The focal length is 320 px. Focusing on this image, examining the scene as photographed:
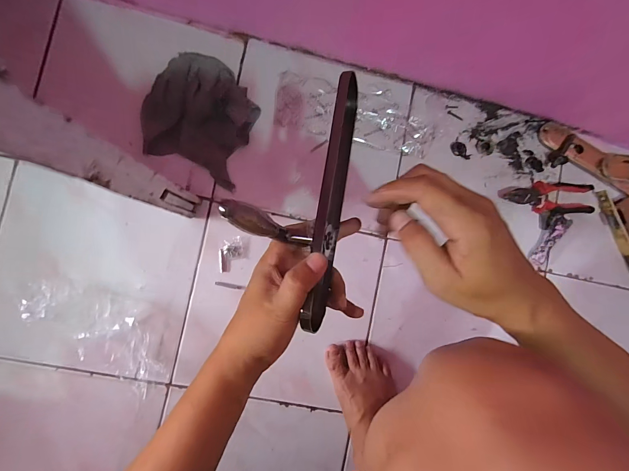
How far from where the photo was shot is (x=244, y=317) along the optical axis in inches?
10.55

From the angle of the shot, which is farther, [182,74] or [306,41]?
[306,41]

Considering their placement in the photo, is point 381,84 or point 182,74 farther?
point 381,84

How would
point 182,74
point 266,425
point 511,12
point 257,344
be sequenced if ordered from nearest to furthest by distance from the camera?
point 257,344 → point 182,74 → point 266,425 → point 511,12

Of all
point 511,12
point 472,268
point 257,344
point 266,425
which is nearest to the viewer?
point 472,268

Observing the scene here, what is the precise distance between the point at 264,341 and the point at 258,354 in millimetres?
14

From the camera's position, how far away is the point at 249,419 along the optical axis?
0.536 meters

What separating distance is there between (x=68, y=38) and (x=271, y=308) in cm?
56.6

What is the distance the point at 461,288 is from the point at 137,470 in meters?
0.278

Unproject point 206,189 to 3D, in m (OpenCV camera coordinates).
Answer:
(-0.177, -0.075, 0.519)

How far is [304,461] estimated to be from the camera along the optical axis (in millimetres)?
499

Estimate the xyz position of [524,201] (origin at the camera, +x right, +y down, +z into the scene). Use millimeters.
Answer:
(368, -59, 556)

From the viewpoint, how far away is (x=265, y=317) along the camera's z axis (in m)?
0.258

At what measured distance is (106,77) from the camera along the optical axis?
0.506m

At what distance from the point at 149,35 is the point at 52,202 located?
308mm

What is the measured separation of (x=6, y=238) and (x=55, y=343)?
18.1cm

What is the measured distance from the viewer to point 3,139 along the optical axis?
0.162 m

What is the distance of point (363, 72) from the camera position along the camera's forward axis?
55.4cm

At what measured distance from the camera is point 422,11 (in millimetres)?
661

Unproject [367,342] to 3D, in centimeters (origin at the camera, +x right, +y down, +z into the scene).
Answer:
(8.9, 18.0, 53.3)

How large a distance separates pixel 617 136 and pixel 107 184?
2.698ft

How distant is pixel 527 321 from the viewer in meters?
0.227

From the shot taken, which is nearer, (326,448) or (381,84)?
(326,448)
